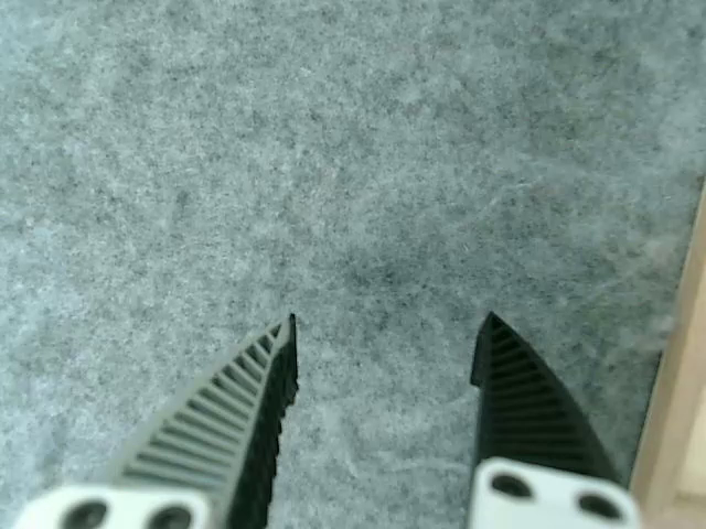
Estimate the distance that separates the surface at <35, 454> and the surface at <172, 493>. Approximately 0.121 m
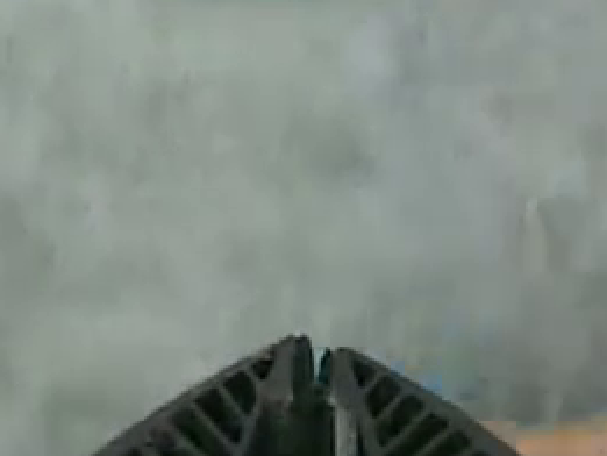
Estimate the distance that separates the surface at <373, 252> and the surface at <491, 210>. Approximately 0.027 m
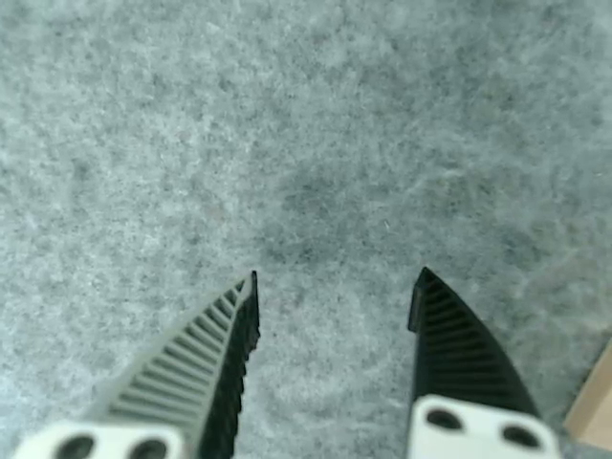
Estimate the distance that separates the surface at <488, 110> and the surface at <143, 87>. Approximately 0.099 m
